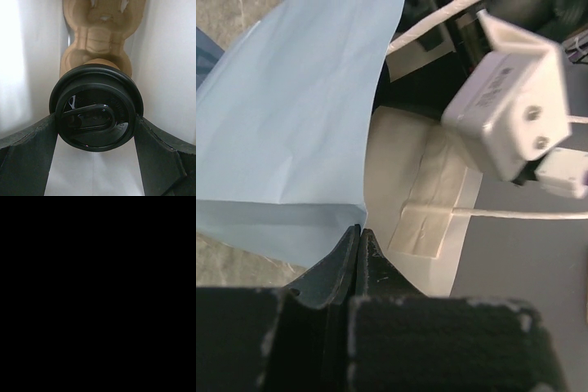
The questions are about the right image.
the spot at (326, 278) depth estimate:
87 millimeters
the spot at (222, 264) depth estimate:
342 millimeters
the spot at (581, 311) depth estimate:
561 millimeters
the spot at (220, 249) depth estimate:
345 millimeters
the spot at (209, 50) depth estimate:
386 millimeters
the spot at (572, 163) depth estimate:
144 millimeters
